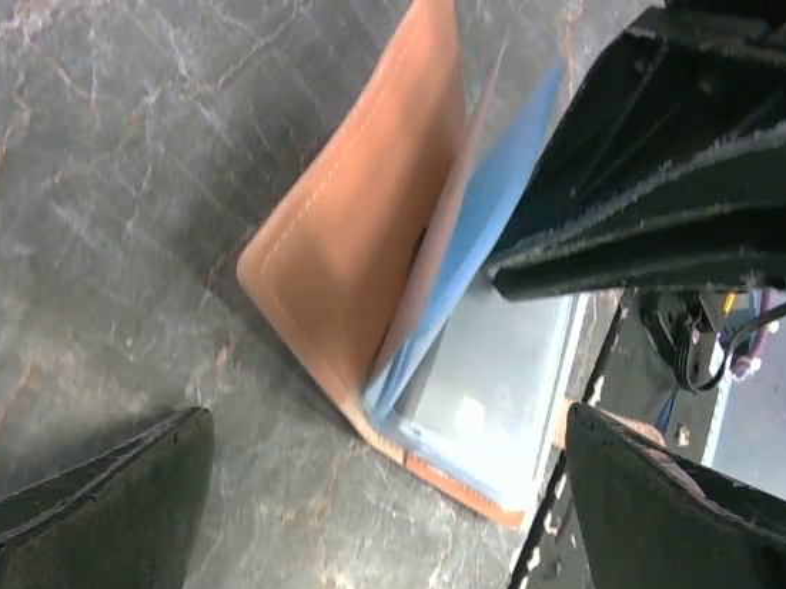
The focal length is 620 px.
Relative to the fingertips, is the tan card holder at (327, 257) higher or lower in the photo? higher
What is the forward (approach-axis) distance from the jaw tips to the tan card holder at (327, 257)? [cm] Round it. 2 cm
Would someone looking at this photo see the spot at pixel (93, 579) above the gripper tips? no
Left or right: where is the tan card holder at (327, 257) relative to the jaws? left
